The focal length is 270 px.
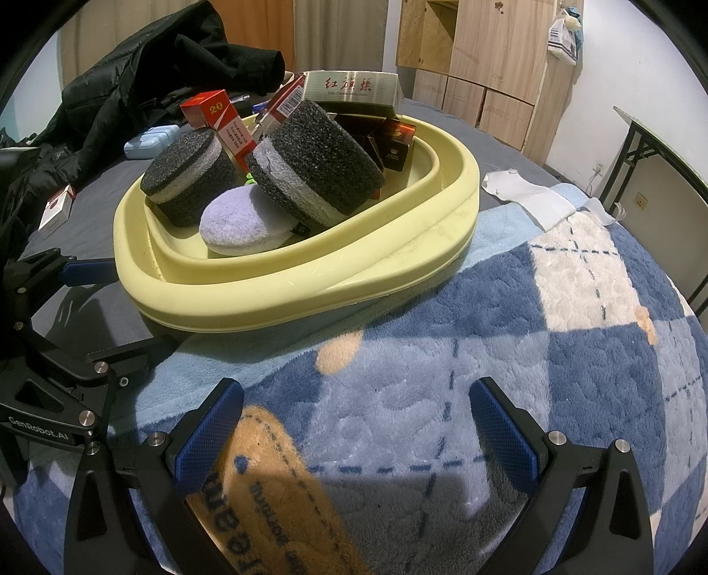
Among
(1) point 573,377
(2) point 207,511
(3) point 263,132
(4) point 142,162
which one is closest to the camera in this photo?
(2) point 207,511

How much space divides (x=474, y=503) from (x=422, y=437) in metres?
0.035

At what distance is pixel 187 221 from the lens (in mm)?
167

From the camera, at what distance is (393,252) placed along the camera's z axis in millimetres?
108

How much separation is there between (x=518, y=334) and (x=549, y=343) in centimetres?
1.9

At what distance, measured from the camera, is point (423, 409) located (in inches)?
3.91

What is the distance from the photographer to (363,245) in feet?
0.348

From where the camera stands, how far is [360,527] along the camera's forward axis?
0.235 feet

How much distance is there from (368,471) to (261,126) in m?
0.252

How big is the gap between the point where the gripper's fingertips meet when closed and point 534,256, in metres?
0.129

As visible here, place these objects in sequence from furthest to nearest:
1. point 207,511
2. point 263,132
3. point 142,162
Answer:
point 142,162 > point 263,132 > point 207,511

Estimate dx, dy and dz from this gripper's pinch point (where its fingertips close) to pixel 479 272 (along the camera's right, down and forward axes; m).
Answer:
(0.065, -0.052, 0.006)

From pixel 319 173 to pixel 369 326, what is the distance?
0.075 m

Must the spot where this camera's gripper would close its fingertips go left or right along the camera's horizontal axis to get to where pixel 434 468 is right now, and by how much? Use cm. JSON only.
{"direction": "right", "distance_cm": 2.8}

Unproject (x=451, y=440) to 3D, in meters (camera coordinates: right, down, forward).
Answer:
(0.037, 0.054, 0.092)

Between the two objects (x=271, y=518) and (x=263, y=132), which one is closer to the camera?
(x=271, y=518)

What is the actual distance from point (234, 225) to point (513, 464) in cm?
16.3

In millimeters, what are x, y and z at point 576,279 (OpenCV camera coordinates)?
(142, -14, 132)

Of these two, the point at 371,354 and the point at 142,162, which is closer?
the point at 371,354

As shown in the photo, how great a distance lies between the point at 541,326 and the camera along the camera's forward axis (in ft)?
0.383

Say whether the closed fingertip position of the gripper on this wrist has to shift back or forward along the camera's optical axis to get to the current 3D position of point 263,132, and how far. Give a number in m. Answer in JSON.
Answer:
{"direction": "forward", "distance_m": 0.062}

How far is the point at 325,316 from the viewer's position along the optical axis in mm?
120

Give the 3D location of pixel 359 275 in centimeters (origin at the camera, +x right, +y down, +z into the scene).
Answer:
(0.2, -1.0, 10.1)

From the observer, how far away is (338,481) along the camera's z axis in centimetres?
8.3

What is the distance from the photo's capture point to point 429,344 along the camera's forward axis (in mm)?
114

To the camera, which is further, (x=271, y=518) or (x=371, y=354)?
(x=371, y=354)
